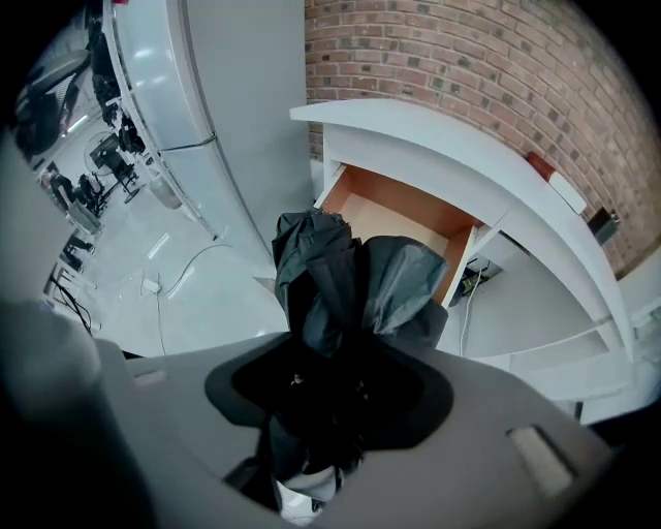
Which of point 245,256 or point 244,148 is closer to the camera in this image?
point 244,148

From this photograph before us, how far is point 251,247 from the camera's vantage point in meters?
0.745

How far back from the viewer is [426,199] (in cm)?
26.0

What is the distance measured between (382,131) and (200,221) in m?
1.113

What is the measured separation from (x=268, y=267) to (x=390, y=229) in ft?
2.388

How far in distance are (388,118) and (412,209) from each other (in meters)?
0.225

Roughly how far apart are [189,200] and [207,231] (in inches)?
13.79

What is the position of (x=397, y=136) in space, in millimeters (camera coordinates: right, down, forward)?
(70, -125, 134)

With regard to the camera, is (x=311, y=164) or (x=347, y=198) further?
(x=311, y=164)

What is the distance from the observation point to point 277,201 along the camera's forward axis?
70.8 cm

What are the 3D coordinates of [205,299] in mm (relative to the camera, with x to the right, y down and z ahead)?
(-799, 275, 815)

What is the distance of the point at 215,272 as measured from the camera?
878 millimetres

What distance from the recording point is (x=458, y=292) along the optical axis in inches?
29.19

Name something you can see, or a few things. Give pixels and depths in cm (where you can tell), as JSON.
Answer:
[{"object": "umbrella", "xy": [341, 278]}, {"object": "open drawer", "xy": [398, 213], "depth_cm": 35.8}]

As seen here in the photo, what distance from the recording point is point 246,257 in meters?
0.894

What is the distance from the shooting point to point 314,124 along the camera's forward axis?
0.687m

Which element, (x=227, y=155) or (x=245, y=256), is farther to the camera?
(x=245, y=256)

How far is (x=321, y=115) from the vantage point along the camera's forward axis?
156 mm
